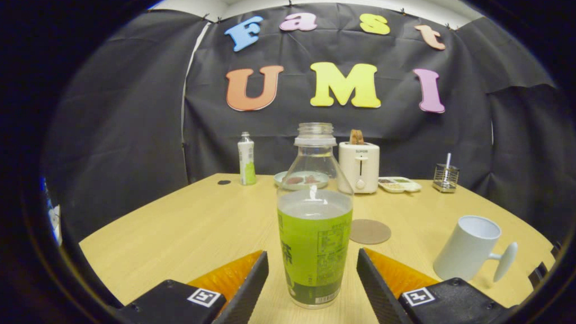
- So which is further, the uncapped juice bottle @ (315,244) or the spot at (366,243)? Format: JSON
- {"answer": "spot at (366,243)"}
- How far is the spot at (313,49) from where the picture was taken, in metres? Format: JSON
- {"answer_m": 0.757}
- What is the distance between the camera and the spot at (422,83), in metres? Format: JSON
- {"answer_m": 0.636}
- Estimate the distance that separates the uncapped juice bottle @ (315,244) and the spot at (313,49). Answer in metres. Format: JSON
- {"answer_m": 0.986}
- What's the camera depth reading for the spot at (269,89), in metres? Format: JSON
- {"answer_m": 0.821}
- Give me the range from the camera to the spot at (315,49). Answer in metres. Format: JSON
- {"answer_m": 0.755}
